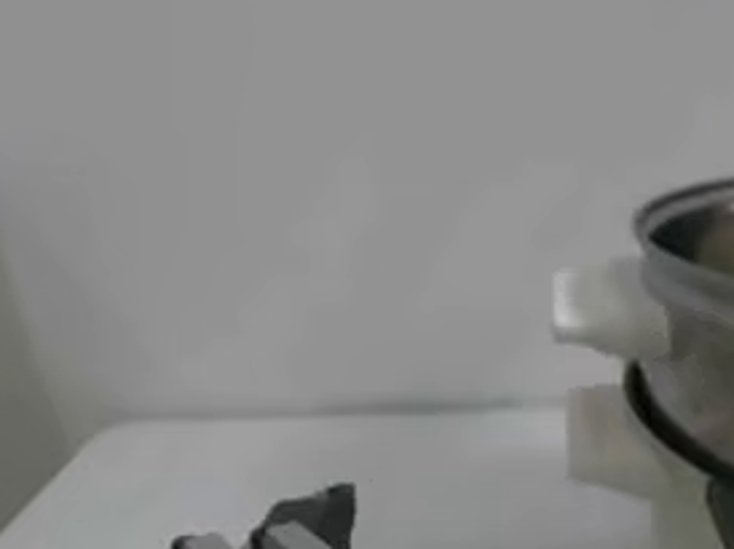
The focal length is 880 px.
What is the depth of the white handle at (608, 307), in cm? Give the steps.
Physical span ~ 4.3 cm
Edge pixels: (553, 307), (660, 307)
Apparent span = 660 - 553 = 107 px
Distance = focal length * physical span / apparent span = 880 * 4.3 / 107 = 35.4 cm
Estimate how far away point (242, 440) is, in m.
0.692
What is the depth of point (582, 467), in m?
0.366
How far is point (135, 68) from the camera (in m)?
0.664
